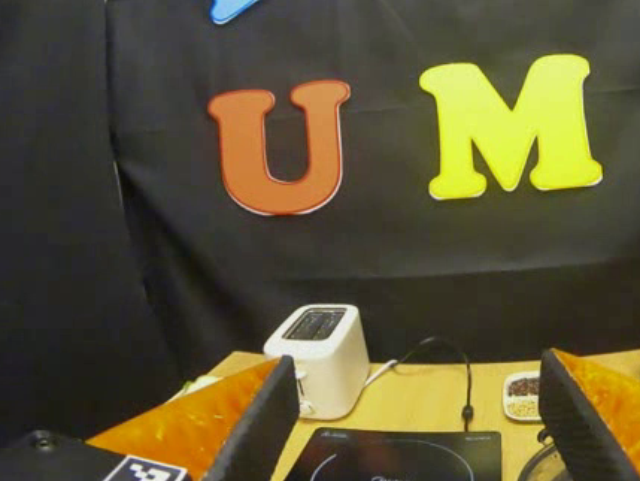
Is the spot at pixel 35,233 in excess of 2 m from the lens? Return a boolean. False
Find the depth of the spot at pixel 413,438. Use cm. 60.1 cm.
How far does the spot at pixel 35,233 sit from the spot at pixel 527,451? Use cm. 96.7 cm.
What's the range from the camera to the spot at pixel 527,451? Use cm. 57.1 cm.
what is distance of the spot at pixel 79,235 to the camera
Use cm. 95.4 cm.
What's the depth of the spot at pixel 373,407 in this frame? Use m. 0.762 m.
